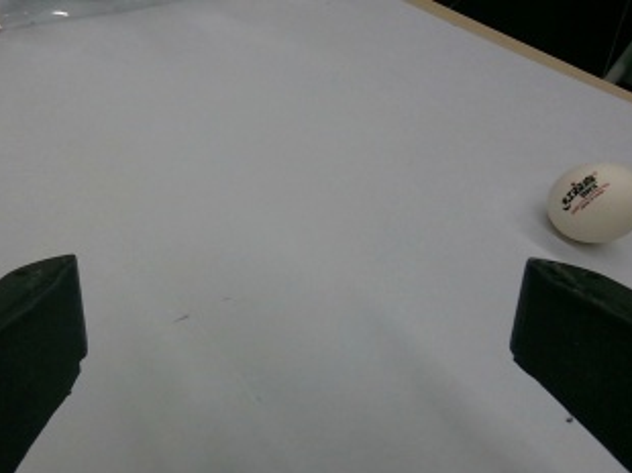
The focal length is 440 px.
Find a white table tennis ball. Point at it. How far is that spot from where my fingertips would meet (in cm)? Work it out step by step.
Where the fingertips would meet: pixel (295, 269), depth ≈ 11.2 cm
White table tennis ball: pixel (598, 194), depth ≈ 20.2 cm
Forward = object depth - fingertip depth = 20.2 - 11.2 = 9.0 cm
Right of the fingertips ≈ 14.7 cm
Down from the fingertips ≈ -2.9 cm
Total distance = sqrt(forward^2 + right^2 + down^2) = sqrt(9.0^2 + 14.7^2 + (-2.9)^2) = 17.5 cm
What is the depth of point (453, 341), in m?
0.177
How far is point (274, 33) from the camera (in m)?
0.352
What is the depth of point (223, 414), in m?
0.147
